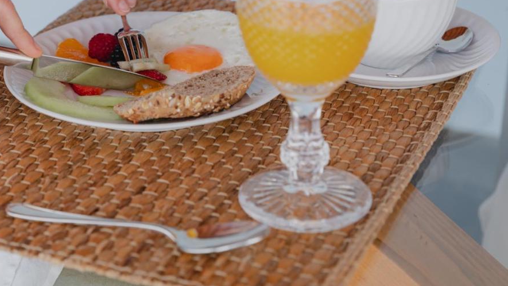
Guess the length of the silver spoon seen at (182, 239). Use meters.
0.151m.
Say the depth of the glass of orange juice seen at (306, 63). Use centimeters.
73.4cm.
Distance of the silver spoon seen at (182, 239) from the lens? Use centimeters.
73.1cm.
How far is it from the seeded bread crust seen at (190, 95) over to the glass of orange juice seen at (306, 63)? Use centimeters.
13.2cm.
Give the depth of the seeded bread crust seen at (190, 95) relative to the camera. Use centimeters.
84.8cm.
